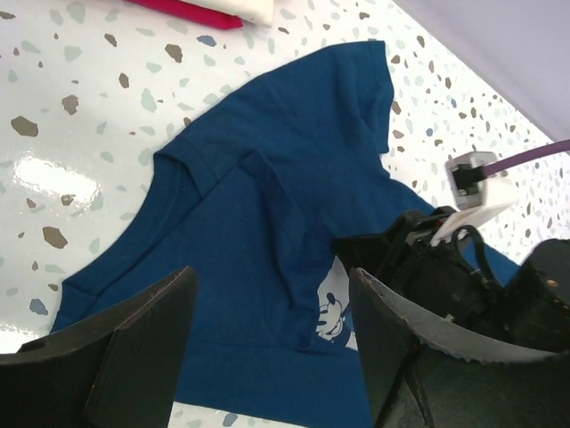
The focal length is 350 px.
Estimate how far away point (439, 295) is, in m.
0.271
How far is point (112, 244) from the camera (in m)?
0.300
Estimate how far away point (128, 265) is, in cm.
30.3
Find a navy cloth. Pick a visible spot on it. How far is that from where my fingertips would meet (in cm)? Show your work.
Where the fingertips would meet: at (271, 274), depth ~ 14.8 cm
Navy cloth: at (276, 174), depth ~ 37.8 cm
Ahead = object depth - fingertip depth = 37.8 - 14.8 = 23.0 cm
Right of the fingertips ~ -0.7 cm
Down from the fingertips ~ -7.1 cm
Total distance = sqrt(ahead**2 + right**2 + down**2) = sqrt(23.0**2 + (-0.7)**2 + (-7.1)**2) = 24.1 cm
